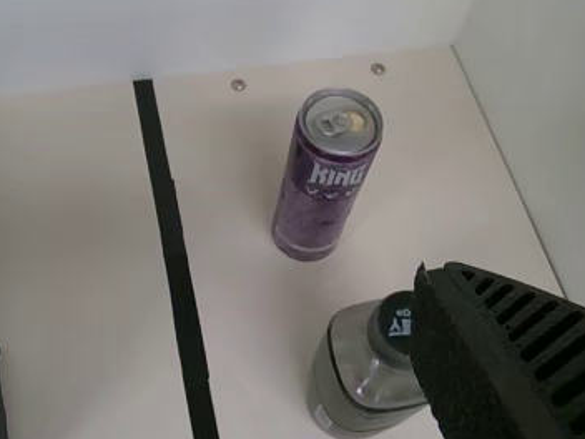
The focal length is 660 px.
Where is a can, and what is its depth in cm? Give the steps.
Pixel: (328, 175)
Endpoints: (286, 166), (362, 183)
Span in the image = √((362 - 286)² + (183 - 166)²) = 78 px
Actual span ≈ 5.3 cm
Distance = focal length × actual span / span in the image = 660 × 5.3 / 78 = 44.8 cm
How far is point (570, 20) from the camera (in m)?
0.482
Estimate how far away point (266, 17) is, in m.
0.577
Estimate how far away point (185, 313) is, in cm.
51.2
